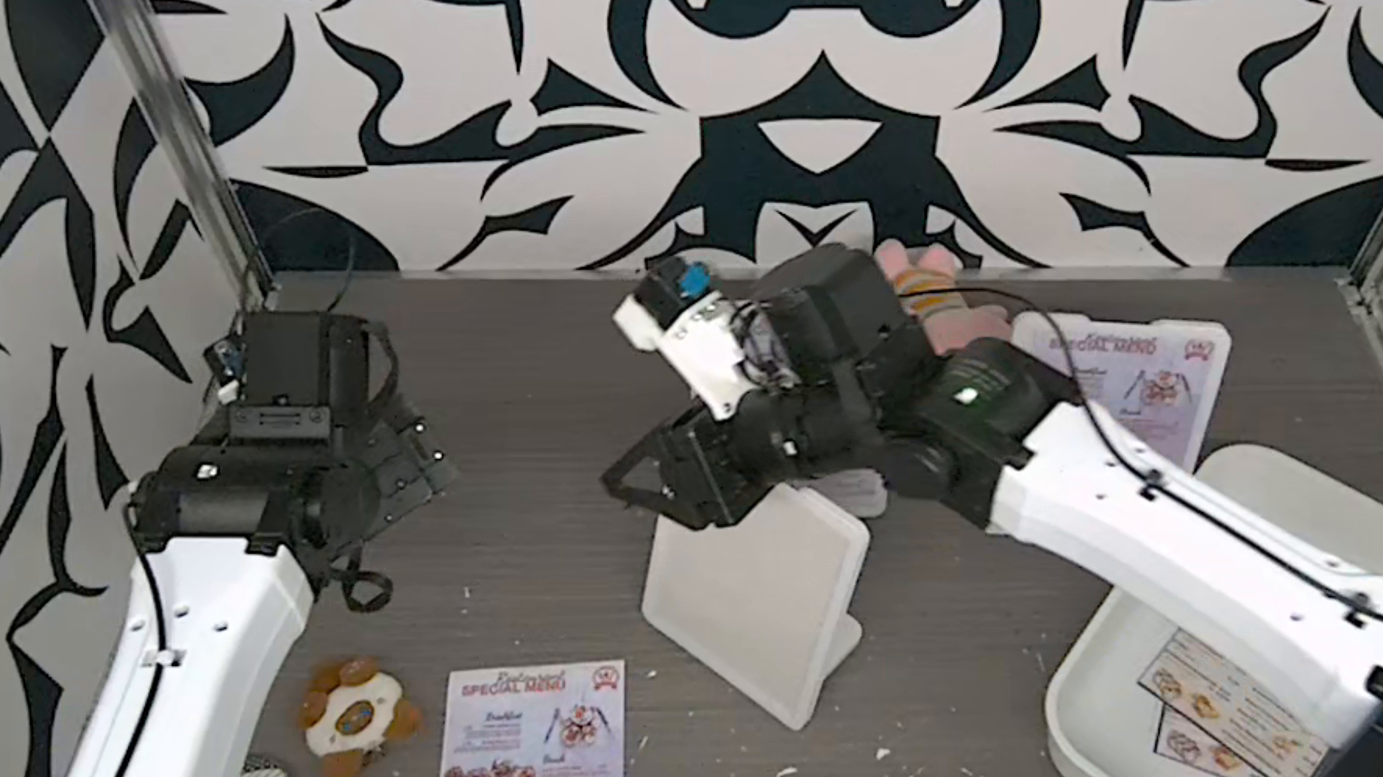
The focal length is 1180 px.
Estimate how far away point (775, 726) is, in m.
0.917
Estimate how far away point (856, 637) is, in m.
0.961
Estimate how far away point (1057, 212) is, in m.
1.215
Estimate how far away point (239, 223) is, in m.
1.200
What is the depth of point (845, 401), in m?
0.593
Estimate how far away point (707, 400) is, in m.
0.666
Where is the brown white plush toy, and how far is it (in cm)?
(353, 709), 89.8 cm
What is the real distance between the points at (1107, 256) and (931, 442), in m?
0.770
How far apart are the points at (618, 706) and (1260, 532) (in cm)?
56.4
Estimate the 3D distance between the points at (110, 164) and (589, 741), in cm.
65.3
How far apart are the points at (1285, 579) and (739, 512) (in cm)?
28.9
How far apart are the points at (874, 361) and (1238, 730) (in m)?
0.529
